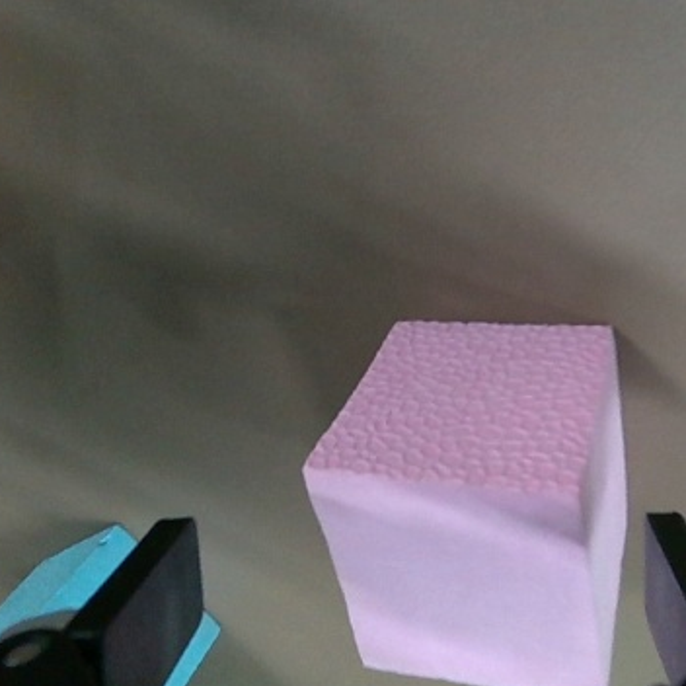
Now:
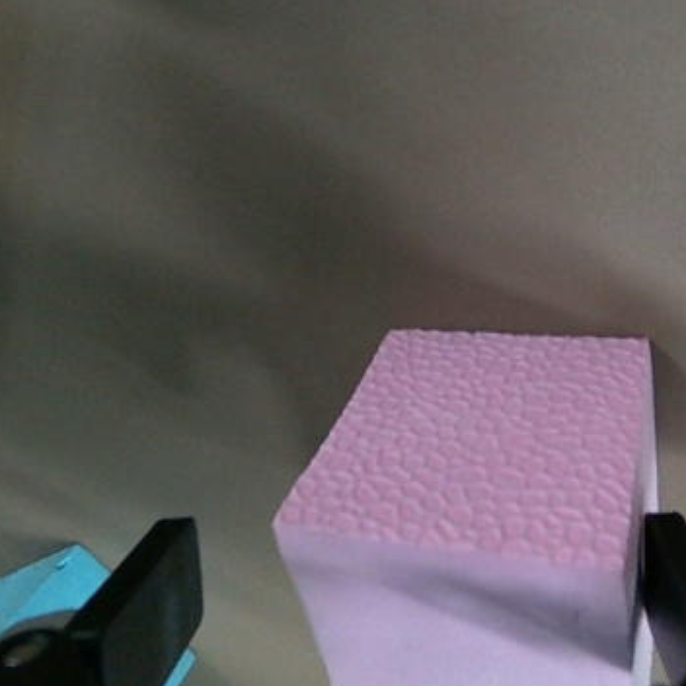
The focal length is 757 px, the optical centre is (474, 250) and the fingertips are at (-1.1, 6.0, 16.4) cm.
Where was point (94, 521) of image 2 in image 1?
[136, 501]
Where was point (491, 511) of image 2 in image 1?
[477, 456]
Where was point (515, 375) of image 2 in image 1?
[500, 355]
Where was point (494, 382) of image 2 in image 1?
[482, 361]
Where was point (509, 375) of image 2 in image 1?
[495, 355]
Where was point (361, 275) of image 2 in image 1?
[371, 271]
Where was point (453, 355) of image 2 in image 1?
[448, 341]
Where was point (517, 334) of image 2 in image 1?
[503, 323]
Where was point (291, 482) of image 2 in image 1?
[316, 440]
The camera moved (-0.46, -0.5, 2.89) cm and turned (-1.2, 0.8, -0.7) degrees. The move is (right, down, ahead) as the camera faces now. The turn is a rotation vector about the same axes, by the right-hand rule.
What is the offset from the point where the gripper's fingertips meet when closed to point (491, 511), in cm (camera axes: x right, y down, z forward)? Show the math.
Match in image 1: (477, 456)
Lens distortion: small
With the camera's turn undone = (477, 456) rotated by (1.2, -0.8, 0.7) degrees = (464, 439)
Shift in y = 439 - 511 = -72 px
Pixels from centre = 439 - 250 = 189 px
Depth = (focal length * move down - pixels from centre * move ahead) / shift = (757 * (-0.5) - 189 * 2.89) / (-72) = (-378.5 - 546.21) / (-72) = -924.71 / (-72) = 12.8 cm
Right of the camera = (x - centre x) * depth / focal length = (491 - 474) * 12.8 / 757 = 0.3 cm
Down from the camera = (y - centre y) * depth / focal length = (511 - 250) * 12.8 / 757 = 4.4 cm
From the fingertips = (right, down, depth) - fingertips = (0.3, 4.4, 12.8) - (-1.1, 6.0, 16.4) = (1.4, -1.6, -3.6) cm
Would the fingertips close on that exact spot? no
